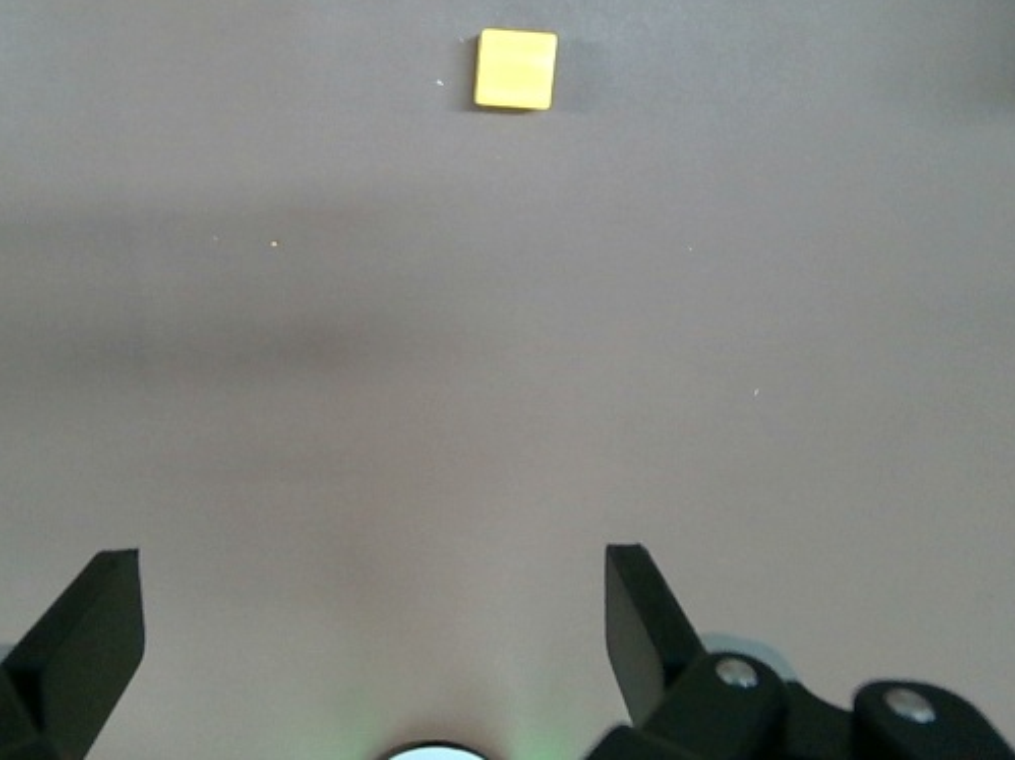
Hey, how wide's the yellow block @ 517,59? Roughly 0.050 metres.
What is the distance between the camera and the yellow block @ 517,59? Roughly 0.526 metres.
